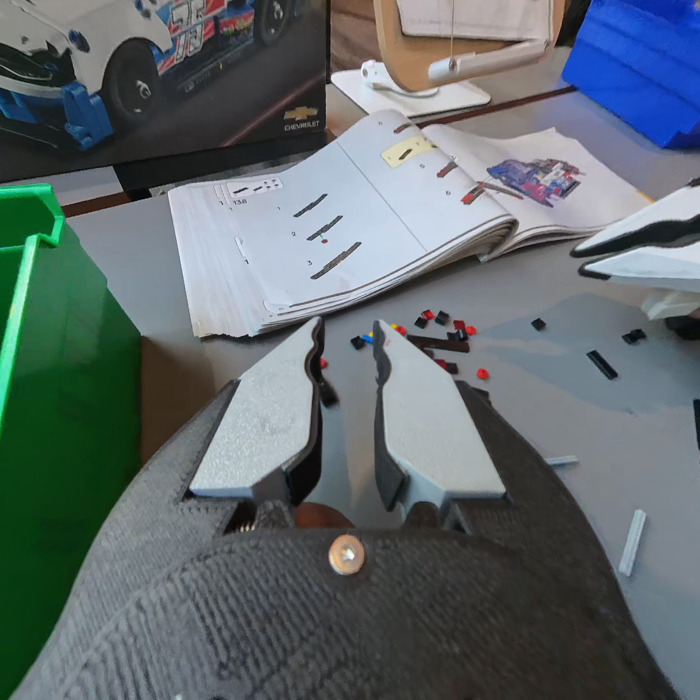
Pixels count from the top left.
Looking at this photo, what's the depth of the point at <158, 84>?
Options: 19 centimeters | 13 centimeters | 28 centimeters | 41 centimeters
28 centimeters
Estimate how far from the lens the point at <112, 335> is.
Options: 17 centimeters | 5 centimeters | 31 centimeters | 9 centimeters
17 centimeters
Tell me whether the point at <438, 304> is closer to the camera than the point at <629, 557>.
Options: No | Yes
No
Please report the distance between the lens and the point at <151, 313>.
Options: 22 centimeters | 31 centimeters
22 centimeters
distance the point at <151, 313> and the point at <112, 335>
Options: 9 centimeters | 13 centimeters | 19 centimeters | 6 centimeters
6 centimeters
Quick one: depth of the point at <297, 219>?
Options: 28 centimeters | 4 centimeters | 8 centimeters | 15 centimeters
28 centimeters
From the camera, how far is the point at <202, 230>?
Options: 51 centimeters | 14 centimeters | 27 centimeters | 97 centimeters
27 centimeters
